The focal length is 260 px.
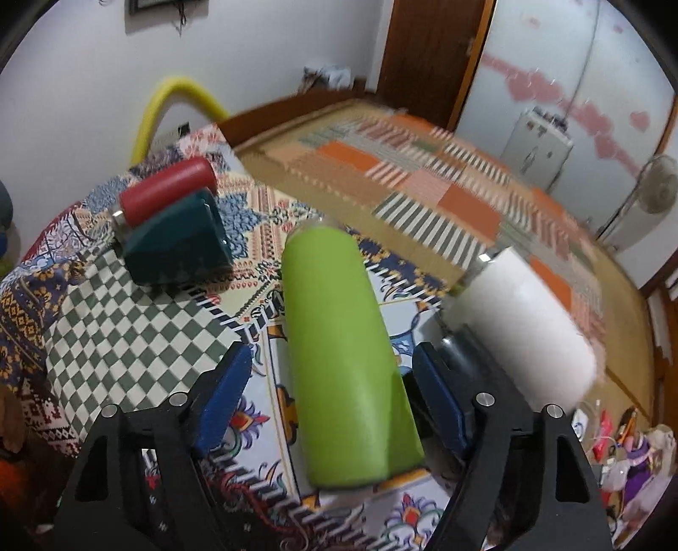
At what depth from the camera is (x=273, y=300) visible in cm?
21.0

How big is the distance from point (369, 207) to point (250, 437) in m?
0.53

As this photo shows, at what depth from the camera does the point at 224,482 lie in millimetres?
122

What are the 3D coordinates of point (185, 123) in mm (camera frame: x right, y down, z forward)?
(-734, -793, 986)

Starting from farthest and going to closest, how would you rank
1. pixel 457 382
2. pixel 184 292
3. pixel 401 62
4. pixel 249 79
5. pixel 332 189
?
1. pixel 401 62
2. pixel 249 79
3. pixel 332 189
4. pixel 184 292
5. pixel 457 382

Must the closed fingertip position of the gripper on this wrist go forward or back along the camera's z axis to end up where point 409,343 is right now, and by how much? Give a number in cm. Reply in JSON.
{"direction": "forward", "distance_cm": 7.1}

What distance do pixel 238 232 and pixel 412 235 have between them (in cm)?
39.5

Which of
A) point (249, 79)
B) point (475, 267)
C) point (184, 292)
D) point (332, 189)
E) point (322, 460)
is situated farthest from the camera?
point (249, 79)

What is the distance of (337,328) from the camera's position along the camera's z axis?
0.14 m

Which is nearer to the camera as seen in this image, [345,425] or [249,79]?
[345,425]

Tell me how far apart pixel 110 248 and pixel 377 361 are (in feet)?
0.94

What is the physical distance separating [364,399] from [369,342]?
3.0cm

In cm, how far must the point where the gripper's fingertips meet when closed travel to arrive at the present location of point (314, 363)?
1.2

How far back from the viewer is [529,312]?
13.4 centimetres

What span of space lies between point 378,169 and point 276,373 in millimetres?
657

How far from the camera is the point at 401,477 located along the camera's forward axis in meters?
0.14

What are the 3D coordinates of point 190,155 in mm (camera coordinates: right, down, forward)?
(-346, -309, 521)

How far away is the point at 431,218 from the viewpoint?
1.912ft

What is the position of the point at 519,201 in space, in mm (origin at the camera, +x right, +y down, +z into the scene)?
(672, -288, 729)

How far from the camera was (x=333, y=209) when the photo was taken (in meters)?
0.56

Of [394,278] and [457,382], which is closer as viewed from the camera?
[457,382]

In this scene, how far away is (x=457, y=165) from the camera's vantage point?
78.2 cm

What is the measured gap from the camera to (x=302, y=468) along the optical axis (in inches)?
5.38

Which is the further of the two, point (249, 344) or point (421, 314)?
point (421, 314)

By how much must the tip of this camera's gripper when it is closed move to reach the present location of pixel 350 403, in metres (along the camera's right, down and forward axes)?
(0.008, 0.020, -0.017)

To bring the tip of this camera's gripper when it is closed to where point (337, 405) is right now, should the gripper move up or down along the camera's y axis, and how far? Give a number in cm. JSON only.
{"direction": "down", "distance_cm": 2.1}

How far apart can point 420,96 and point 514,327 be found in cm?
266.7
